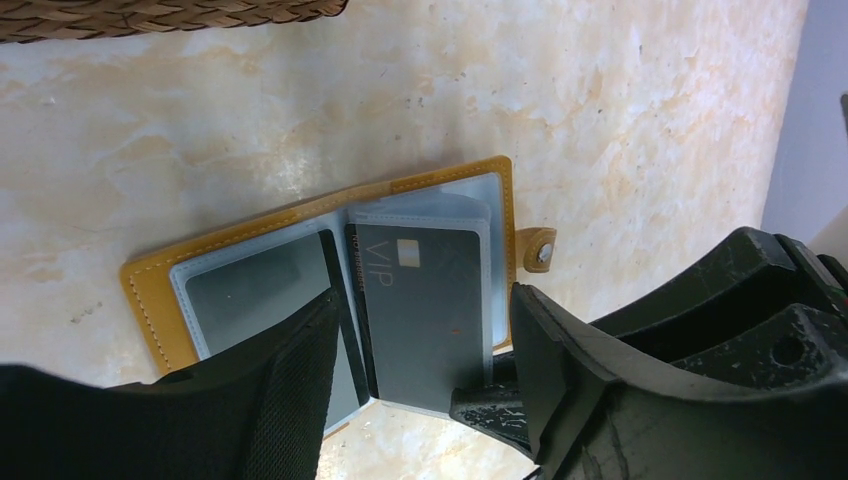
Between the woven divider and the grey credit card at (x=413, y=264), the end effector is closest to the grey credit card.
